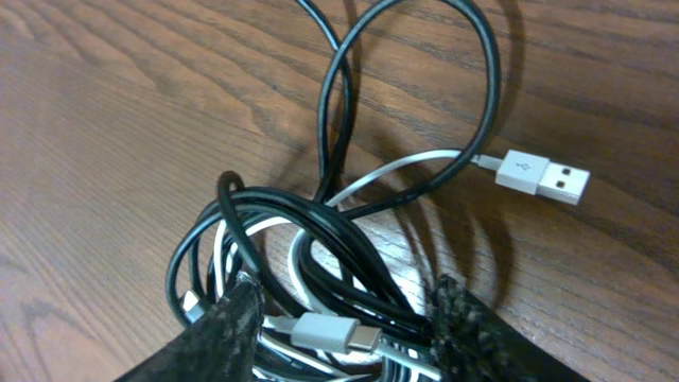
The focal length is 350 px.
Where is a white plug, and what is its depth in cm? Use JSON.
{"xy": [528, 174], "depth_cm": 11.9}
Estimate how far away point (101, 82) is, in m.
0.24
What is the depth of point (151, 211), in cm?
21.6
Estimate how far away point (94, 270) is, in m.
0.24
